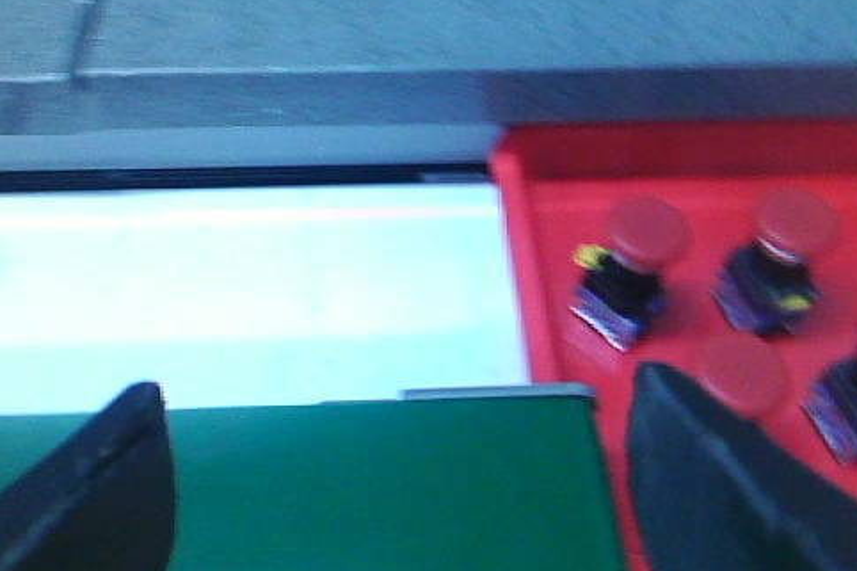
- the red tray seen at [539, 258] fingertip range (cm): 35.1
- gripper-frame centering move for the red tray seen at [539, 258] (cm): right 7.3, down 11.9
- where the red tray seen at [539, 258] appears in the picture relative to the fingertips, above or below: above
